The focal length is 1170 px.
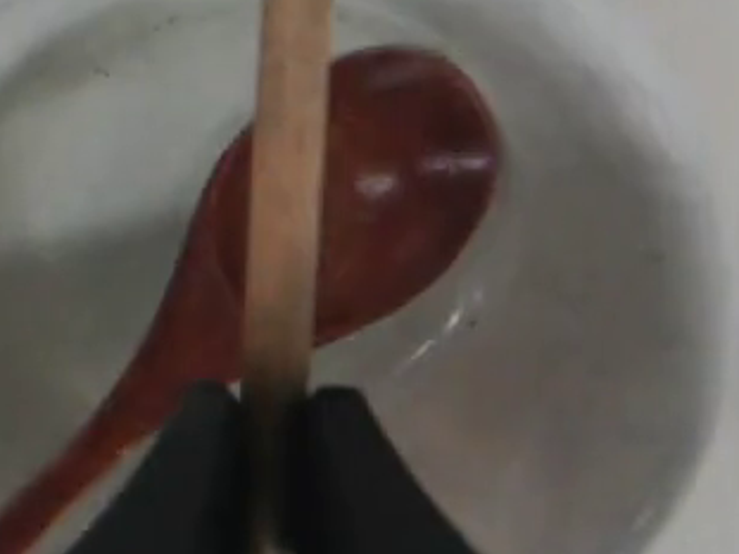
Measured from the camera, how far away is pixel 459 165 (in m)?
0.186

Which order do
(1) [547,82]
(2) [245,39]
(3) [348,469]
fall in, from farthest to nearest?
(2) [245,39], (1) [547,82], (3) [348,469]

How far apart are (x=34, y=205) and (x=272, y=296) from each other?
0.095 m

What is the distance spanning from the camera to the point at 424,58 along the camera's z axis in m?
0.186

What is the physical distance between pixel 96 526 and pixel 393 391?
0.442 ft

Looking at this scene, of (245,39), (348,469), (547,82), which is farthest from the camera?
(245,39)

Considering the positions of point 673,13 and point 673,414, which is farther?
point 673,13

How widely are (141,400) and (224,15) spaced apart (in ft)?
0.208

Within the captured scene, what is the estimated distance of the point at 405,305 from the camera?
19.4 centimetres

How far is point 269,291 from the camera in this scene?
0.115 m

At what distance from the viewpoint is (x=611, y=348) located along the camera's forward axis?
0.183 meters

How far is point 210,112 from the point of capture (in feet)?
0.641

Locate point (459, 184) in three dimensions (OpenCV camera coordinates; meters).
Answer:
(0.014, -0.015, 0.187)

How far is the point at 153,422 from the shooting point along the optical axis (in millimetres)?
178

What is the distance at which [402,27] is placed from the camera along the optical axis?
7.28 inches

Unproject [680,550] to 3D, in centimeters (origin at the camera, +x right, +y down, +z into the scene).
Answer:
(6.1, 5.3, 24.7)

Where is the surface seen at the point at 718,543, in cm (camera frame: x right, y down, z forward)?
(6.8, 5.2, 24.7)

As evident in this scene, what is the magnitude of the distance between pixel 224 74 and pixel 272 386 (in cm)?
9.1

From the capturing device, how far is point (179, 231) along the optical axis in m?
0.203

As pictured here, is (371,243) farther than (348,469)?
Yes

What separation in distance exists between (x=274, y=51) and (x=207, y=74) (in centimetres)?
8.5

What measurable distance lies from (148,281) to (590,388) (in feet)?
0.251

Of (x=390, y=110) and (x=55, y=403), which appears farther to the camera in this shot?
(x=55, y=403)
